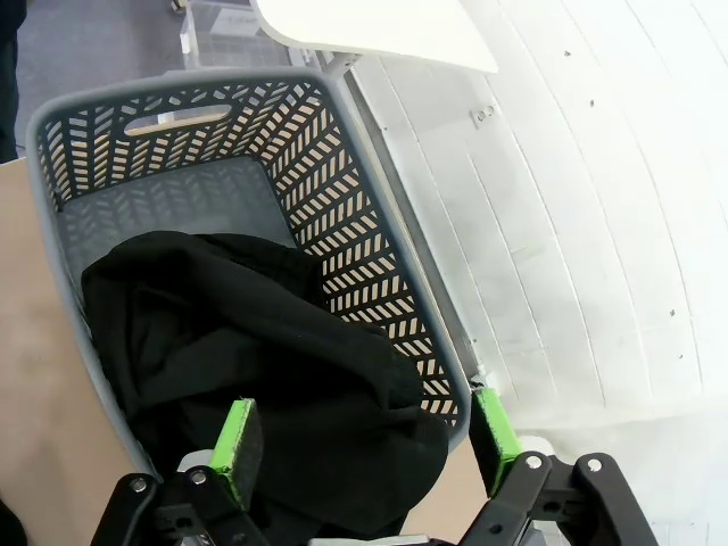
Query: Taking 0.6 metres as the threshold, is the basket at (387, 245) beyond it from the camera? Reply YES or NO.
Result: NO.
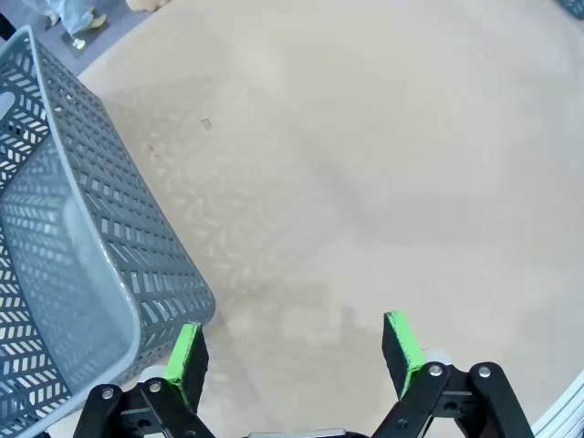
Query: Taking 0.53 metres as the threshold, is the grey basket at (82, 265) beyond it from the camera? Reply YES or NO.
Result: NO.
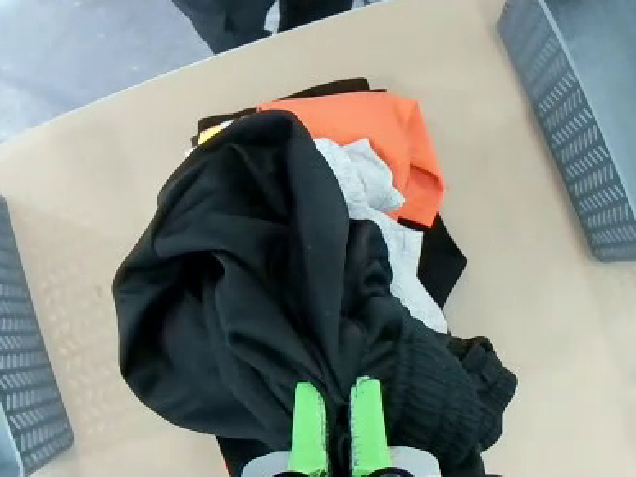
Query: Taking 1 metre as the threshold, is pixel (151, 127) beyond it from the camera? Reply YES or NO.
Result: NO.
